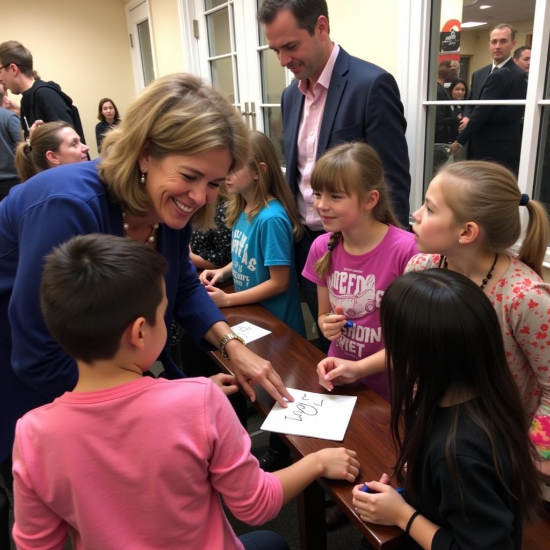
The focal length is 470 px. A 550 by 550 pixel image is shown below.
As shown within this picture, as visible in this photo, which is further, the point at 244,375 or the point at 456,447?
the point at 244,375

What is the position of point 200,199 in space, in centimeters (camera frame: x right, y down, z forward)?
(-17, -17, 106)

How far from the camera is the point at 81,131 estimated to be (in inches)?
161

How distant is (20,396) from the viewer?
3.66 ft

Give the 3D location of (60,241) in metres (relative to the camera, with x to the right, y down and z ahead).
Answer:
(-0.42, -0.07, 0.93)

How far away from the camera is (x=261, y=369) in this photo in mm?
1249

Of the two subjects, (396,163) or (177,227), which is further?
(396,163)

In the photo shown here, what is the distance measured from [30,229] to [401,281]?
2.38 ft

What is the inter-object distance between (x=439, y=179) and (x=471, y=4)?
1154 millimetres

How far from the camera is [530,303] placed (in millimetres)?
1027

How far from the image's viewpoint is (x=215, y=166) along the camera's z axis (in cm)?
105

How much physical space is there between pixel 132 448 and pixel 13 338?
0.46 m

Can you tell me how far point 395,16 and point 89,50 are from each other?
18.2 ft

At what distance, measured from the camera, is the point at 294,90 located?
221 cm

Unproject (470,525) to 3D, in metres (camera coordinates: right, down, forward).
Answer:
(0.31, 0.40, 0.74)

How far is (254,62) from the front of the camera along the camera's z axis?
3543 mm

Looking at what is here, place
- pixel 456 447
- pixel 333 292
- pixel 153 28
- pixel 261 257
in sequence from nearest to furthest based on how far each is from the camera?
pixel 456 447
pixel 333 292
pixel 261 257
pixel 153 28

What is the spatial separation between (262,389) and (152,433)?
640 millimetres

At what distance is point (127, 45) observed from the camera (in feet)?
21.4

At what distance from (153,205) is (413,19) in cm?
161

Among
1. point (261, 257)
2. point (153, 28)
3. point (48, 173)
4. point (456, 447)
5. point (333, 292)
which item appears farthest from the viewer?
point (153, 28)

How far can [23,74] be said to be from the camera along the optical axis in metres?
3.53

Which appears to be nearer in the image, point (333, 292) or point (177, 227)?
point (177, 227)
